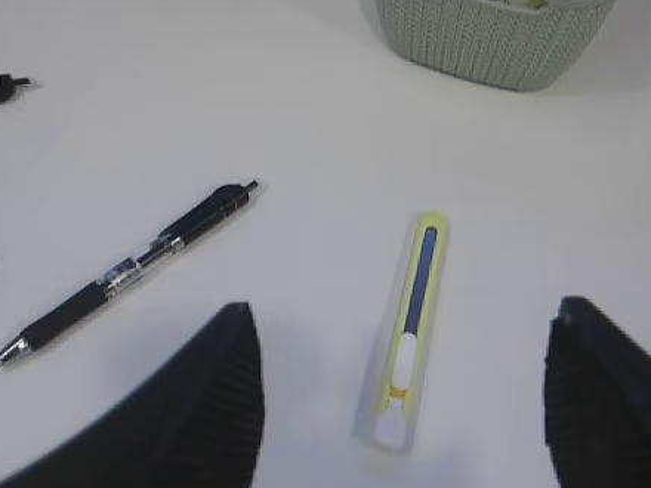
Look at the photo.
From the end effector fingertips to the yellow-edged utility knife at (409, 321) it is 9.5 in.
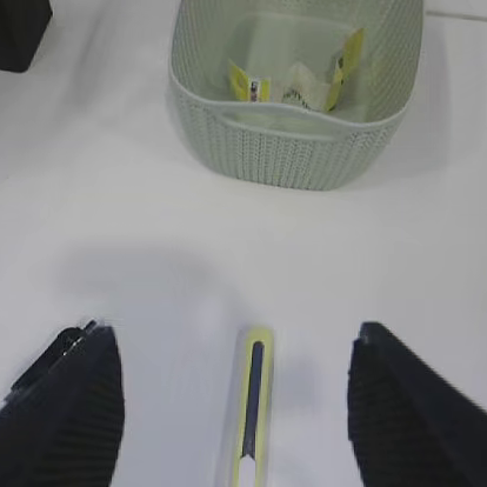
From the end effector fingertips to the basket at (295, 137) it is 9.1 in.
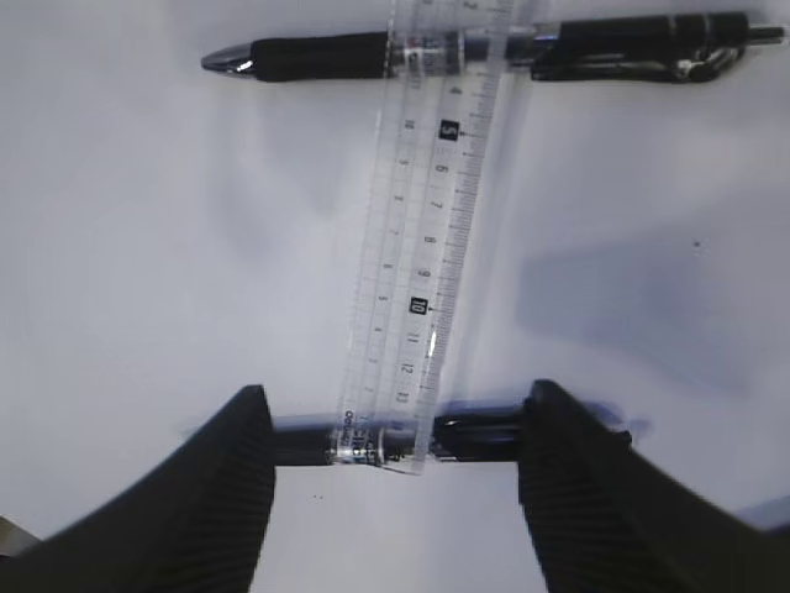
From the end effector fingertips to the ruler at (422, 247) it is 2.6 in.
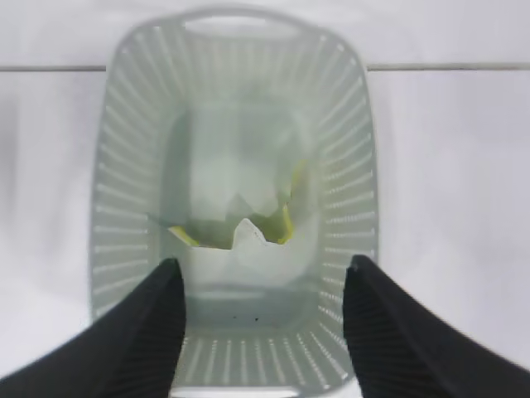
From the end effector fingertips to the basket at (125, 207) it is 6.6 in.
